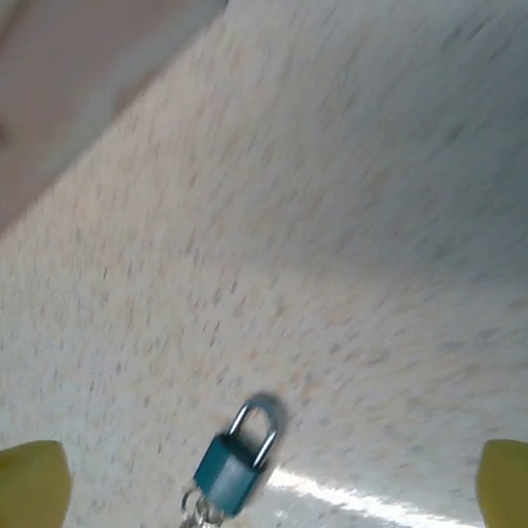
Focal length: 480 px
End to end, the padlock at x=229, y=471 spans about 4.7 centimeters.
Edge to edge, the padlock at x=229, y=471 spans 2.4 centimeters.
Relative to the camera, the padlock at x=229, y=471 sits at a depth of 19.0 centimeters.
